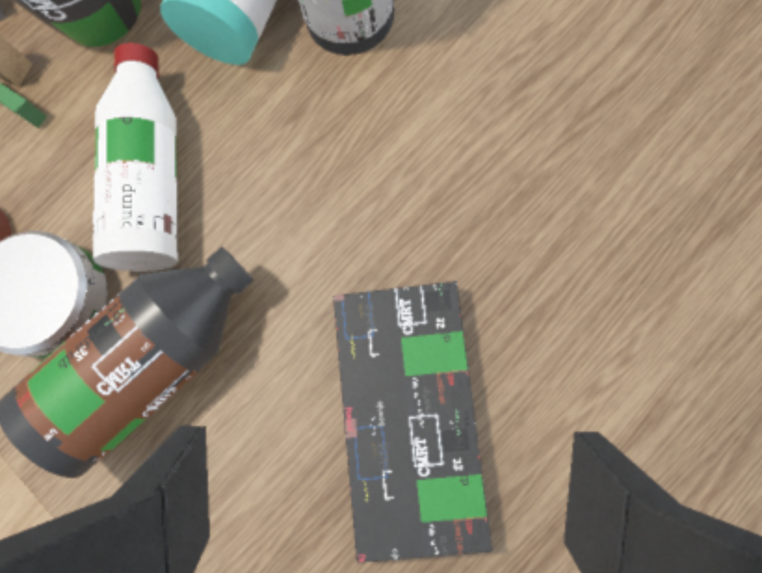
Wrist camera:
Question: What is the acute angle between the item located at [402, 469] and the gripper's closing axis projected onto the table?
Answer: About 83°.

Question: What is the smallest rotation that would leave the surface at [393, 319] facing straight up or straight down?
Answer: About 0°.

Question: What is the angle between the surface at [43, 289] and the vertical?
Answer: About 90°.

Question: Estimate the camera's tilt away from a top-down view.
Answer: About 13°.

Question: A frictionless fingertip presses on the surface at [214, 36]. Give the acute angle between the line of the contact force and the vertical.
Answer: About 90°.

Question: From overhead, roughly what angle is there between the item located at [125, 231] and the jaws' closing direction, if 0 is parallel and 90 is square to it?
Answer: About 85°.

